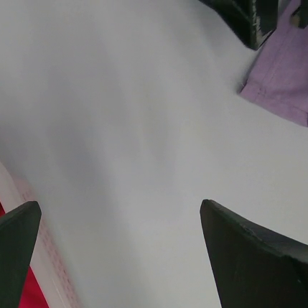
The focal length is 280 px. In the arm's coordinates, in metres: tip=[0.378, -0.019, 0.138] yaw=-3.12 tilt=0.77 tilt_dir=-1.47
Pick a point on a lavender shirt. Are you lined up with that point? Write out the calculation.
Lavender shirt: at (307, 78)
Where the gripper would land if it went straight down: (130, 178)
Offset right in the picture ≈ 0.159 m
Offset up in the picture ≈ 0.091 m
Picture right, in the arm's axes = (cos(yaw), sin(yaw)) = (cos(-3.12), sin(-3.12)) = (-1.000, -0.022)
Picture up, in the arm's axes = (-sin(yaw), cos(yaw)) = (0.022, -1.000)
Move = offset right × picture right + offset up × picture up = 0.159 × (-1.000, -0.022) + 0.091 × (0.022, -1.000) = (-0.157, -0.094) m
Goal = tip + move = (0.378, -0.019) + (-0.157, -0.094) = (0.221, -0.113) m
Distance to move = √((-0.157)² + (-0.094)²) = 0.183 m
Lined up (within 0.02 m)? 0.183 ≥ 0.02, so no
